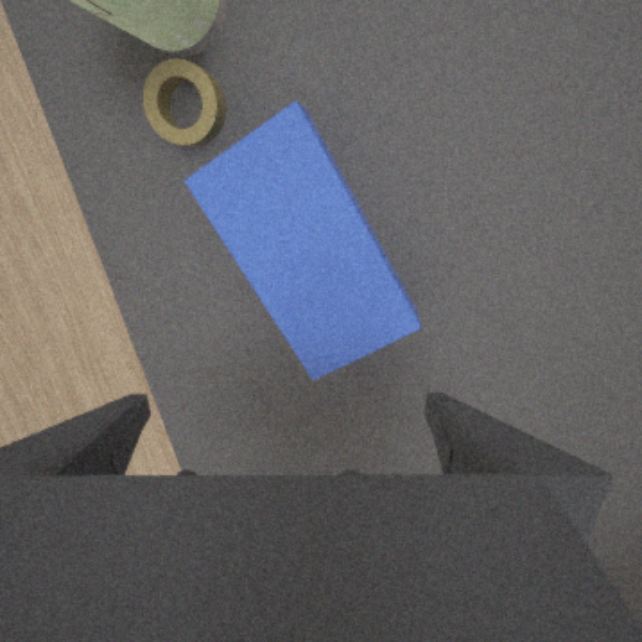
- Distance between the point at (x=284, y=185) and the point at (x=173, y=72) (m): 0.106
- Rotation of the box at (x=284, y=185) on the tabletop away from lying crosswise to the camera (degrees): 59
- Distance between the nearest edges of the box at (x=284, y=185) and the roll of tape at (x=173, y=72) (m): 0.019
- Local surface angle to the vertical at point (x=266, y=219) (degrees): 90
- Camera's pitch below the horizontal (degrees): 69
